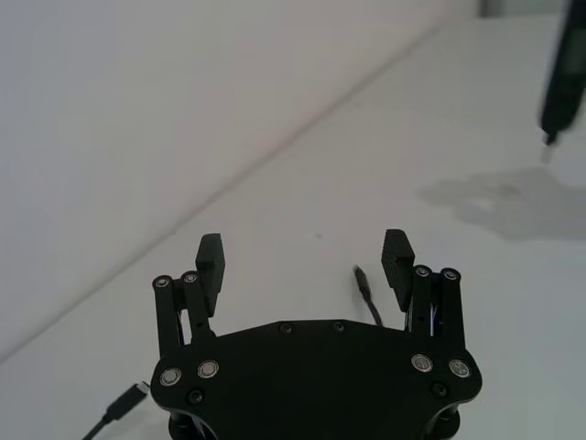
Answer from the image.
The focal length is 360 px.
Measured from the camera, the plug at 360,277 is 0.361 m away.
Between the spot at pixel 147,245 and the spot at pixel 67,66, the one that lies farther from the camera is the spot at pixel 147,245.
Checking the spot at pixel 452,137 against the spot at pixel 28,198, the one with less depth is the spot at pixel 28,198.
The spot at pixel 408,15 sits 0.776 m from the camera.
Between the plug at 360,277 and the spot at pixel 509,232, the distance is 0.146 m.
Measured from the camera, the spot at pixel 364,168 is 0.493 m away.
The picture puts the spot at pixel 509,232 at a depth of 0.338 m.
